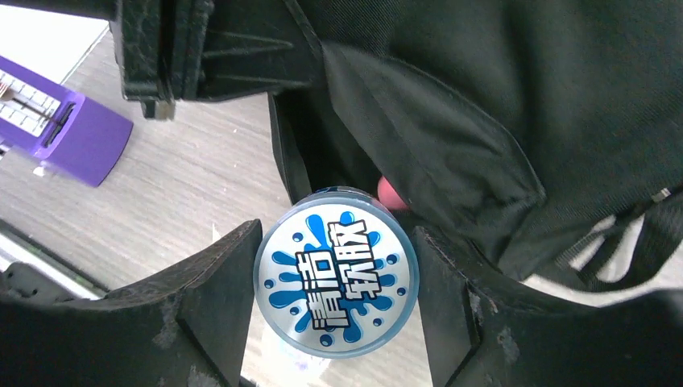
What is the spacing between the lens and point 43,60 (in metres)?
0.522

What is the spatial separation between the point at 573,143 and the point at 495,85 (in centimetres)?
4.4

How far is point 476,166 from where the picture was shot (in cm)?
17.8

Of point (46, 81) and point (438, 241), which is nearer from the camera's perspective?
point (438, 241)

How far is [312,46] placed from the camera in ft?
0.548

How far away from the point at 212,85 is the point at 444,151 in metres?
0.119

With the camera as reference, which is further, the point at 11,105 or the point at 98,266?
the point at 98,266

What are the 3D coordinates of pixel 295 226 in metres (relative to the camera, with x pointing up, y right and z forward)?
(-0.012, -0.017, 0.128)

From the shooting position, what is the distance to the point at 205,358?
3.44 inches

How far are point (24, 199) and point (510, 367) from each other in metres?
0.551

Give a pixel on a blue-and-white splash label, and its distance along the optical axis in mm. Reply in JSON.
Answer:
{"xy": [337, 270], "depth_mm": 127}

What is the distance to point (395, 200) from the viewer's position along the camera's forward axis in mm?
211

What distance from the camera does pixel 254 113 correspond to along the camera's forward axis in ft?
1.377

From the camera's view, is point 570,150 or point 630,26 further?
point 570,150

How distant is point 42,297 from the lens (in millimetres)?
365

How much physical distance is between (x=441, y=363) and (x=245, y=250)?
7.4 cm

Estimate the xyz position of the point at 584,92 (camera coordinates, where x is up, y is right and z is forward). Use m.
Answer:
(0.043, 0.101, 0.144)

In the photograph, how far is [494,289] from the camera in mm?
80
